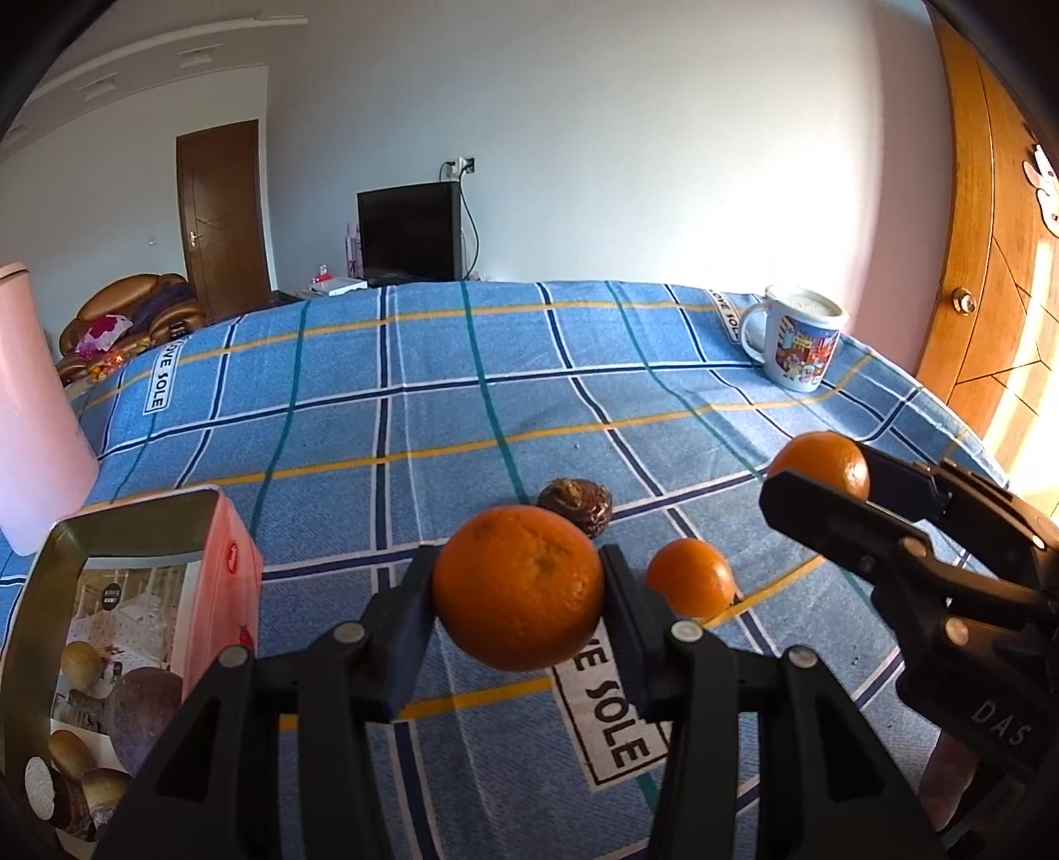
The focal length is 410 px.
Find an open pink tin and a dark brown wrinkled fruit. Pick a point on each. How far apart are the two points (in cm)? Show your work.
Open pink tin: pixel (219, 595), depth ≈ 11.7 cm
Dark brown wrinkled fruit: pixel (576, 506), depth ≈ 19.0 cm
Gap across the image ≈ 14.6 cm
Depth gap = 19.0 − 11.7 = 7.3 cm
Total distance = √(gap across the image² + depth gap²) = √(14.6² + 7.3²) = 16.3 cm
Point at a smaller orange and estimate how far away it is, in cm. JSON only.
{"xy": [692, 575], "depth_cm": 14.7}
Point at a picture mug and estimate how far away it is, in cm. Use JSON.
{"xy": [798, 348], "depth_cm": 33.0}
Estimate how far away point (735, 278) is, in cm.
96.5
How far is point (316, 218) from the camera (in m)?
2.397
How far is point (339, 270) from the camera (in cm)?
240.5
